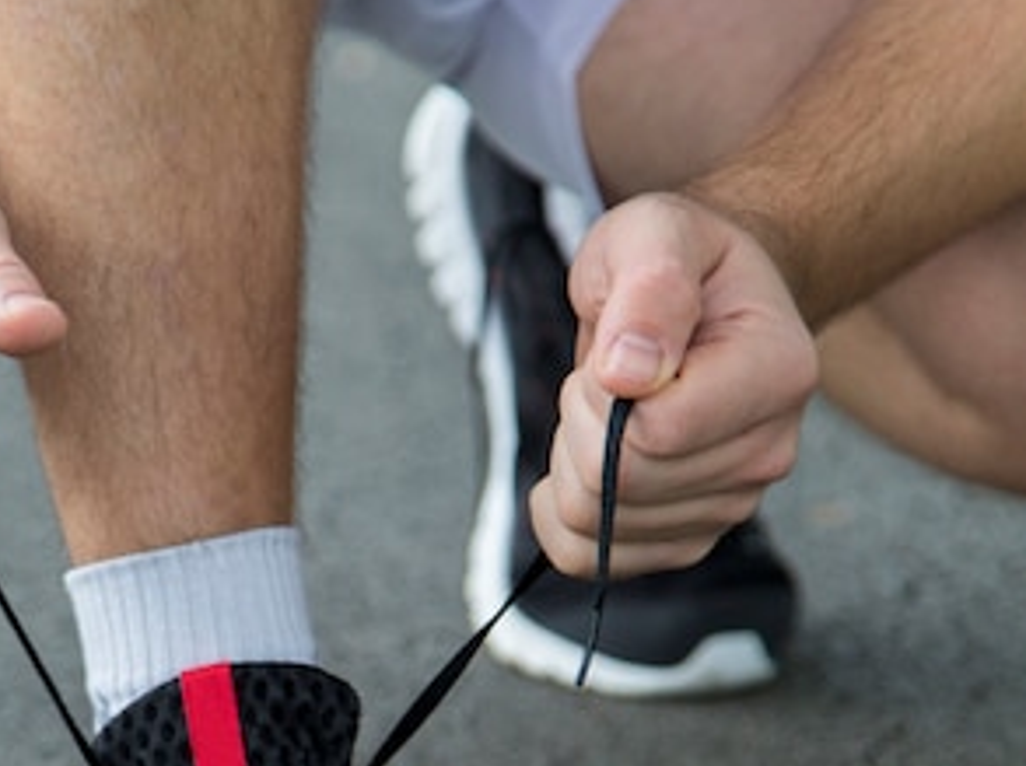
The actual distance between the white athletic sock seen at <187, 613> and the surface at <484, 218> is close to 0.5 m.
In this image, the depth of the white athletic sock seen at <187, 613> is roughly 1.3 m.
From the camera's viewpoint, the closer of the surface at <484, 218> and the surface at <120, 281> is the surface at <120, 281>.
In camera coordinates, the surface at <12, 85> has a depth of 1.3 m.
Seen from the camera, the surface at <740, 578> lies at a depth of 1.7 m.
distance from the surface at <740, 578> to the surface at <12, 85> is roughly 0.5 m
